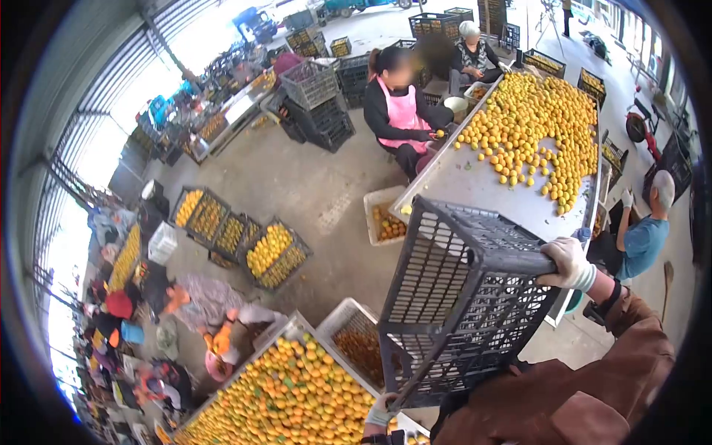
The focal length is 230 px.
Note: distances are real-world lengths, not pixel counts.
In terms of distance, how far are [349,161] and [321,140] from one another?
1.071 feet

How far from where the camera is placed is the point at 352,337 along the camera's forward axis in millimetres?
1235

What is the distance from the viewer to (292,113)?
2.054 meters

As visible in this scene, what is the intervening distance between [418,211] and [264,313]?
111.1cm

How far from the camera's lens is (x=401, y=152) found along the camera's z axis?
1.275m

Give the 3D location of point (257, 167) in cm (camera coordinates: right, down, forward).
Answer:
(-112.8, -48.3, 226.9)

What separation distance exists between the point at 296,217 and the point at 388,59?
4.558 feet

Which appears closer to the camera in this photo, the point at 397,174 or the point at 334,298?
the point at 334,298

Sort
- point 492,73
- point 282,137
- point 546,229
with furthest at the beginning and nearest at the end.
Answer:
point 282,137 → point 492,73 → point 546,229

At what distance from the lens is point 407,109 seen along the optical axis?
1.260m

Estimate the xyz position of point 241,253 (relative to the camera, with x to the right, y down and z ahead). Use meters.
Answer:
(-0.910, 0.323, 1.552)

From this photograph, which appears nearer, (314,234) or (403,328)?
(403,328)

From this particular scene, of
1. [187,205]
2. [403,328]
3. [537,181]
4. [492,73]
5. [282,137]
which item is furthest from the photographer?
[282,137]

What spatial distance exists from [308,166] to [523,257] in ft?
6.515

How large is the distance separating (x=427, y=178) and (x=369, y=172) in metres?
0.702

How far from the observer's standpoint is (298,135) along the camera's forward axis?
2185 mm

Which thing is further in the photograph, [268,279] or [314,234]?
[314,234]

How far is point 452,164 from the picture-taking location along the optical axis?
1222mm

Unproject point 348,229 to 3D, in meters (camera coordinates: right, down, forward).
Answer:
(-0.085, 0.124, 1.615)

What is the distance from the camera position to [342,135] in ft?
6.592

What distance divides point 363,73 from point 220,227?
188.2cm

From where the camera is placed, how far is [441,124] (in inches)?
50.29

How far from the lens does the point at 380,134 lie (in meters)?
1.341
